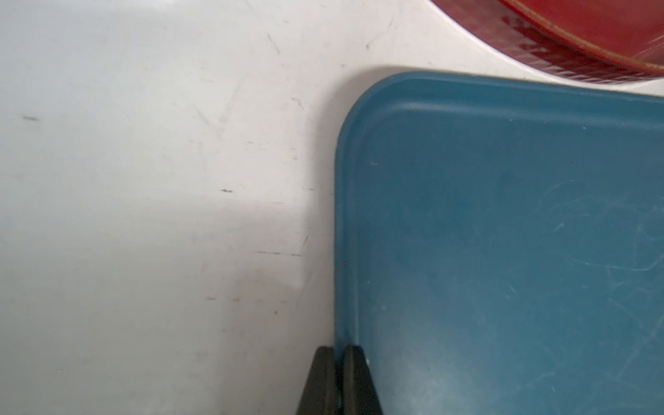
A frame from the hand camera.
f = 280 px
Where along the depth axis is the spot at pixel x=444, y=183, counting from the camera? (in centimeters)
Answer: 11.0
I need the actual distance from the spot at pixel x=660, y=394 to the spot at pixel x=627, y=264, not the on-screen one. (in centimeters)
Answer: 4.9
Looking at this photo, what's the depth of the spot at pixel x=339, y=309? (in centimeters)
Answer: 10.0
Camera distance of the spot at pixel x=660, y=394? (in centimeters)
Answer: 11.2
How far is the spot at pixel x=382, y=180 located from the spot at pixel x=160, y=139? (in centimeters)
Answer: 7.9
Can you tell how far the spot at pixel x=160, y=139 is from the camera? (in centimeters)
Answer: 9.9
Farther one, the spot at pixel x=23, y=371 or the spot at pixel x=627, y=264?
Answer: spot at pixel x=627, y=264
